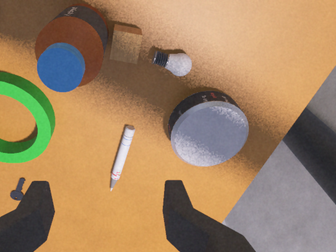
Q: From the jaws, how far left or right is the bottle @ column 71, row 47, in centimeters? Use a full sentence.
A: The arm's lateral step to align the jaws with the bottle @ column 71, row 47 is 2.7 cm to the left.
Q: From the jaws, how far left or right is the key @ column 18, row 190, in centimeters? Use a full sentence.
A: The arm's lateral step to align the jaws with the key @ column 18, row 190 is 14.4 cm to the left.
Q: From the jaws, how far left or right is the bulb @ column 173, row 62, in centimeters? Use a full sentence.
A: The arm's lateral step to align the jaws with the bulb @ column 173, row 62 is 5.5 cm to the right.
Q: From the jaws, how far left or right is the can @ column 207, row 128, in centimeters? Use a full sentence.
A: The arm's lateral step to align the jaws with the can @ column 207, row 128 is 9.5 cm to the right.
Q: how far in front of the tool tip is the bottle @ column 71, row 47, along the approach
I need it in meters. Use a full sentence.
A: Along where the gripper points, the separation between its tips and the bottle @ column 71, row 47 is 0.092 m.
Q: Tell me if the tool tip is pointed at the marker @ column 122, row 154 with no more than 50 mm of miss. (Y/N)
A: N.
